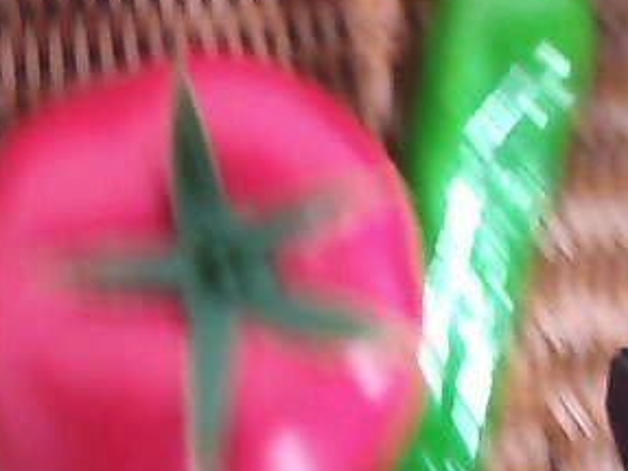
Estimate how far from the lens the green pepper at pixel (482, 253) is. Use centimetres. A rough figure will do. About 20 centimetres
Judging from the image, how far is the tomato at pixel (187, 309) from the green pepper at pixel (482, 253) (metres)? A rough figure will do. About 0.07 metres
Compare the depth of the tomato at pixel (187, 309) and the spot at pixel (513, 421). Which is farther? The spot at pixel (513, 421)
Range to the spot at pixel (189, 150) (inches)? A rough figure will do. About 6 inches
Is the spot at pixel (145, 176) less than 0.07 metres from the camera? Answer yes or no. No
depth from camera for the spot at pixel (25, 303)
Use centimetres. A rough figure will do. About 15 centimetres
